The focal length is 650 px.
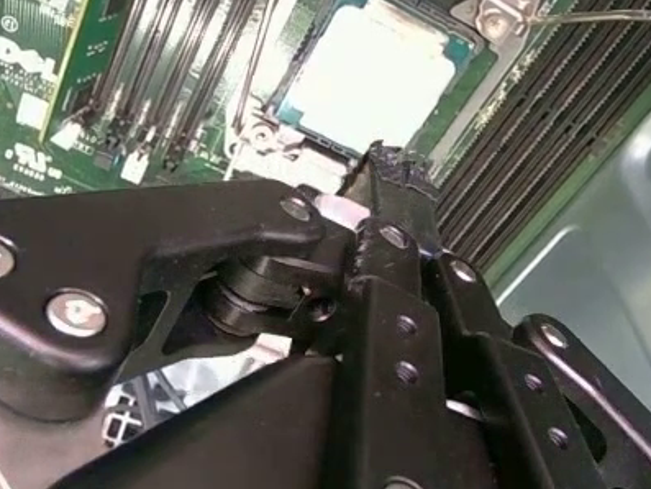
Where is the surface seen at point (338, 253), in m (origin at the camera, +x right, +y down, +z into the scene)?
(0.002, 0.002, 0.120)

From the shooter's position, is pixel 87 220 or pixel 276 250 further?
pixel 276 250

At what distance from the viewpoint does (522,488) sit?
77 millimetres

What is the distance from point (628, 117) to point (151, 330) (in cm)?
18.8

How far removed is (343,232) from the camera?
12.8 centimetres

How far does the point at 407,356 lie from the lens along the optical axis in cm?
8.6

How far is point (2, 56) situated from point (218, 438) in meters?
0.19

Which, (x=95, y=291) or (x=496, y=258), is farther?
(x=496, y=258)

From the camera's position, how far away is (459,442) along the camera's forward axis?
86 mm

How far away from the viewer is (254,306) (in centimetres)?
11.0

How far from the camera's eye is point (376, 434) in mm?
70

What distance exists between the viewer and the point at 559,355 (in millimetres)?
113

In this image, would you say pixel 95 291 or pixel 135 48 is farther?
pixel 135 48

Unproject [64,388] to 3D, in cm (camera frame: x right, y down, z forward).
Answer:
(-2.7, 1.5, 6.7)

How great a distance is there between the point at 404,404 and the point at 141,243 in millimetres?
39

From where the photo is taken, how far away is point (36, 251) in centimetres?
7.5

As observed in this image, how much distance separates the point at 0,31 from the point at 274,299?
158 mm
